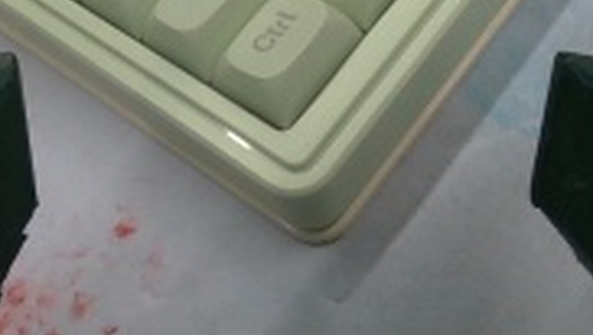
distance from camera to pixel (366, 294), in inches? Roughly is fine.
About 5 inches.
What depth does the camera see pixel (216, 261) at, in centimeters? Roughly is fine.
I'd say 14 centimeters.
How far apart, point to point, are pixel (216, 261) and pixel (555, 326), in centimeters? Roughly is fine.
About 6 centimeters, straight-line.
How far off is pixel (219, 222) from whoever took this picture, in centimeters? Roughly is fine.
14 centimeters.
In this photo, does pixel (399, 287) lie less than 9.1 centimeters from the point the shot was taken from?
no
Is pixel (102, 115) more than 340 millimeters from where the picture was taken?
no
